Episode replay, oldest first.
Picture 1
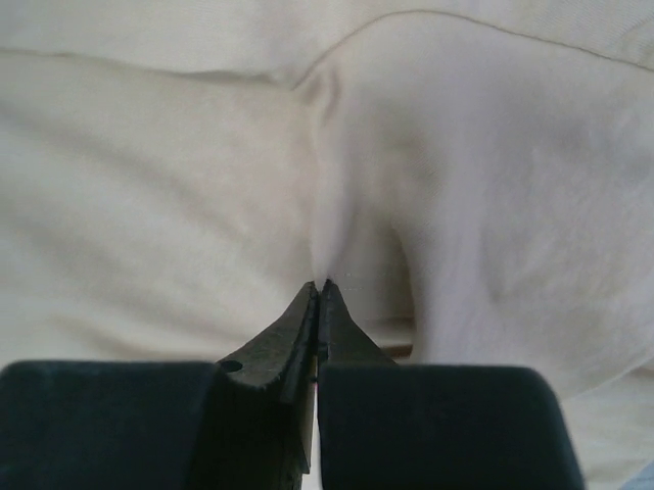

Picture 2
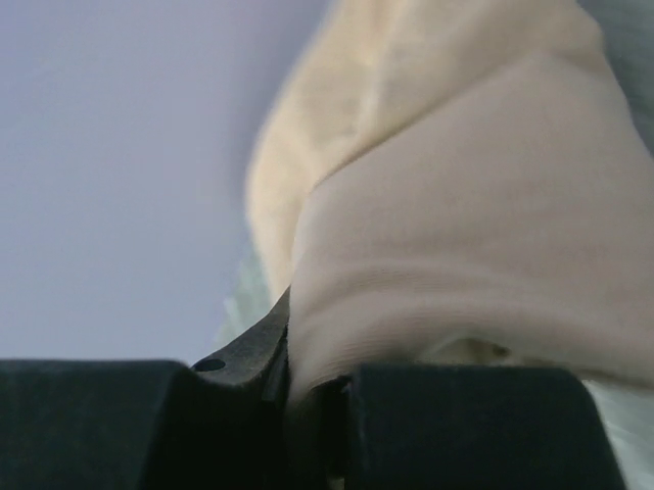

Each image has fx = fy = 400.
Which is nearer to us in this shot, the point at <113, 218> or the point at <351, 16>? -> point at <351, 16>
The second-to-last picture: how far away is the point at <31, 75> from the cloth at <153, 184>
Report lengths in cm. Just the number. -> 5.0
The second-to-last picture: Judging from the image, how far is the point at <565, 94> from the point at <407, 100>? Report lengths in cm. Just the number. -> 5.5
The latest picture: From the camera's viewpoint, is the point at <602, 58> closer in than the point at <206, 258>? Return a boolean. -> true
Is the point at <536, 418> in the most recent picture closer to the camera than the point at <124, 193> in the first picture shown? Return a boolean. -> true
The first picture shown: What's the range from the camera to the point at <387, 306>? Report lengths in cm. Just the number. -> 16.2
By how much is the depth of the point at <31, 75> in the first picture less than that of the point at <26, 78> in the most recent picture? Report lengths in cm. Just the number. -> 6.0
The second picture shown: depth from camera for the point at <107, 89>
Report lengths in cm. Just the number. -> 21.2
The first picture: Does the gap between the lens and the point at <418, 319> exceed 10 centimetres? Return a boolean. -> true
